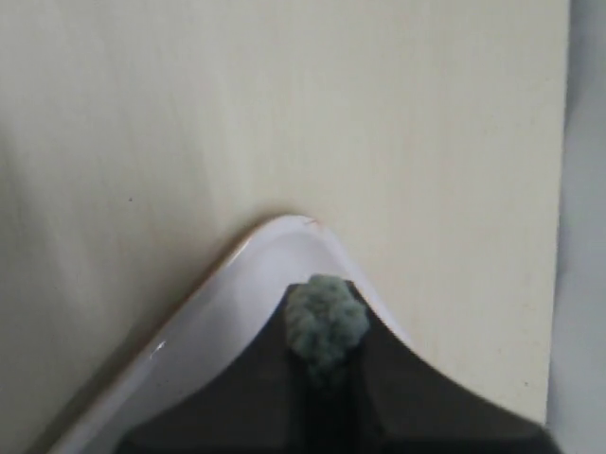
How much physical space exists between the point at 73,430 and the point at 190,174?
0.297 feet

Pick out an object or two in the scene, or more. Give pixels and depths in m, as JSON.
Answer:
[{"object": "green scarf", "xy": [328, 323], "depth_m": 0.094}]

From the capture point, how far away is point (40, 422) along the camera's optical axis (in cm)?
14.5

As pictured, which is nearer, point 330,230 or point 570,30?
point 330,230

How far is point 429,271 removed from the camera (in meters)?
0.270

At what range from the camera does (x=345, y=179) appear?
21.1 cm

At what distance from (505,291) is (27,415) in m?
0.302

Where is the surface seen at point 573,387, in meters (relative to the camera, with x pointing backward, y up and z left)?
(-0.414, -0.157, -0.238)

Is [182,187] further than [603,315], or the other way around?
[603,315]

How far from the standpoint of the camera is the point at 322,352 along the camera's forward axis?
0.089m

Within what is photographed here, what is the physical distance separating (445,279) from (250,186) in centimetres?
15.8

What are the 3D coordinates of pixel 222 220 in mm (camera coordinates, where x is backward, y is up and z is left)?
(-173, -5, 29)

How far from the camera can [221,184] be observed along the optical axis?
0.557 ft

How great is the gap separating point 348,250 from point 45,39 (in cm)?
14.7

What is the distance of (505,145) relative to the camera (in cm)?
29.6

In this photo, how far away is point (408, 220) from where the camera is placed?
248 mm

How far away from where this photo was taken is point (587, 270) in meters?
0.368

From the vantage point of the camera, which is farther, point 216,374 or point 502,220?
point 502,220
